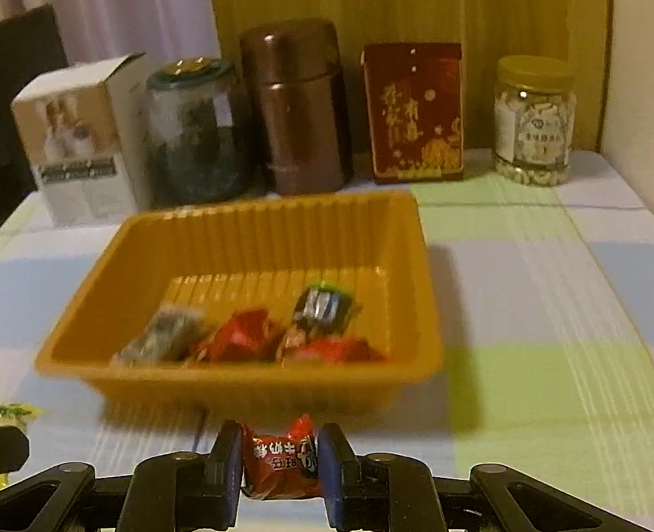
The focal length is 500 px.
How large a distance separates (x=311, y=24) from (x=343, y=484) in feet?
1.69

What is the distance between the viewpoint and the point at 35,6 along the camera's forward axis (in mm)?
1241

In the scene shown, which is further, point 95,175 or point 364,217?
point 95,175

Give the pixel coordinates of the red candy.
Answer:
(281, 458)

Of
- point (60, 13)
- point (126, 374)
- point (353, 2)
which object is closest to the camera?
point (126, 374)

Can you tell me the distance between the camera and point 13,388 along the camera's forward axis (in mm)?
369

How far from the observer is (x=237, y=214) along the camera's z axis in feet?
1.48

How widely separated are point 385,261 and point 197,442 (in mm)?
227

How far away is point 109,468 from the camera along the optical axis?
0.31 metres

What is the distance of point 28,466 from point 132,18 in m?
1.39

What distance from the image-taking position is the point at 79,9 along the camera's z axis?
1283 mm

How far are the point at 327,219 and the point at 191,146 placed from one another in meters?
0.20

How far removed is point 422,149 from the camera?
55.8 centimetres

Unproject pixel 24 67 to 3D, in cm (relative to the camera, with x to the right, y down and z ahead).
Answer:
(-53.5, -37.7, 75.0)

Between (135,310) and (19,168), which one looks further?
(19,168)

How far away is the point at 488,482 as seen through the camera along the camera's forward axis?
0.08m

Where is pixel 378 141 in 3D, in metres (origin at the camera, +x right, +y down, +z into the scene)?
(0.059, -0.140, 0.555)

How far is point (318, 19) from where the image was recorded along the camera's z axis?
20.99 inches
